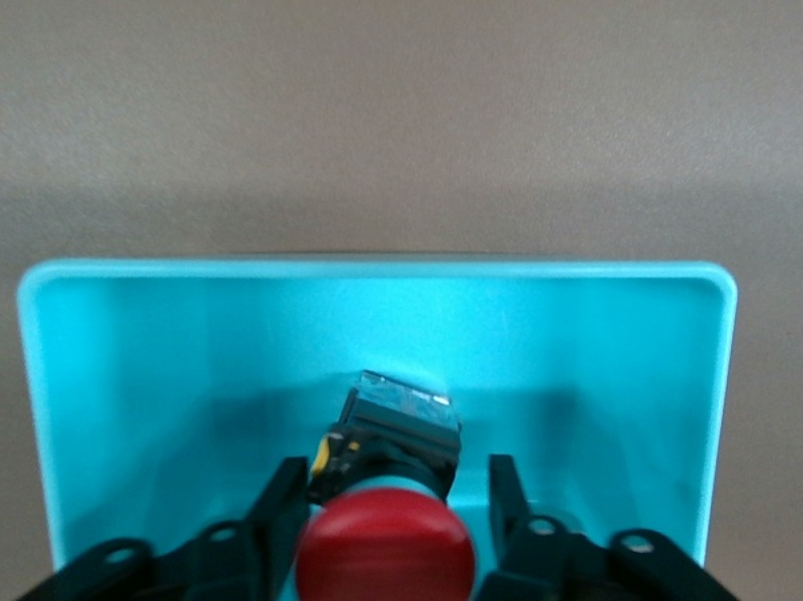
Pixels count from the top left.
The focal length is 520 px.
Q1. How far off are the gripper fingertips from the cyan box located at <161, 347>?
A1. approx. 8.2 cm

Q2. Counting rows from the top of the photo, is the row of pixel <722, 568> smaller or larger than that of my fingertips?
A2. larger

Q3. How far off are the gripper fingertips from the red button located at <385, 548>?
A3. approx. 6.4 cm

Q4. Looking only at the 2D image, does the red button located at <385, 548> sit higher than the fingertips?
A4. no

